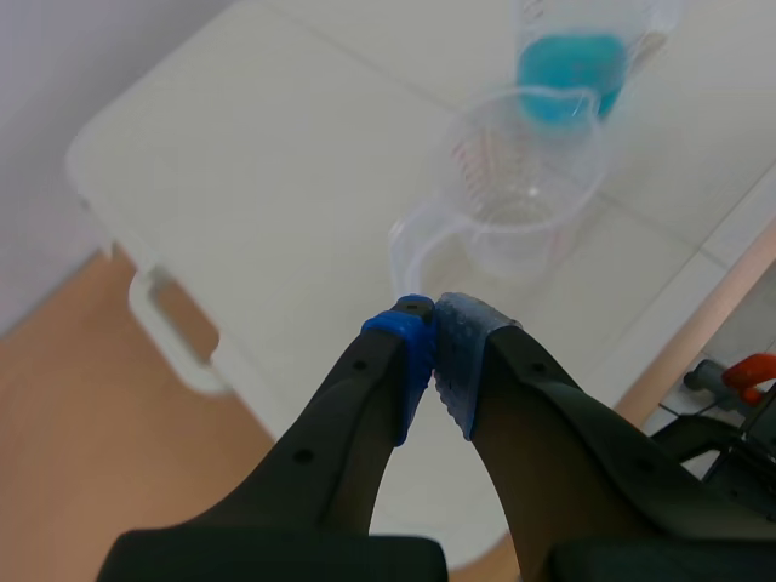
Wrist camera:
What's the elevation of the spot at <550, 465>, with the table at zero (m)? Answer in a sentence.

Measured up from the table, the spot at <550, 465> is at 0.209 m.

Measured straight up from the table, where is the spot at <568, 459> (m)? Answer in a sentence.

Measured up from the table, the spot at <568, 459> is at 0.215 m.

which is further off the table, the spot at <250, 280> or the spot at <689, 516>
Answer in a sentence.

The one that's higher is the spot at <689, 516>.

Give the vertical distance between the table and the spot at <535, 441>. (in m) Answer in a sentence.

The spot at <535, 441> is 0.206 m above the table.

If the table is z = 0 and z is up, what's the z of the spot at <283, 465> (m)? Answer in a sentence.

Measured up from the table, the spot at <283, 465> is at 0.231 m.

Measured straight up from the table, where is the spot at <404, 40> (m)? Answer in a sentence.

Measured up from the table, the spot at <404, 40> is at 0.000 m.

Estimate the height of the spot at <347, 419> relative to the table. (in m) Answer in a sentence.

The spot at <347, 419> is 0.223 m above the table.

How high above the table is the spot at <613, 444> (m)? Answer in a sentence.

Measured up from the table, the spot at <613, 444> is at 0.219 m.

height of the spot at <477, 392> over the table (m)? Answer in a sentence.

Relative to the table, the height of the spot at <477, 392> is 0.186 m.

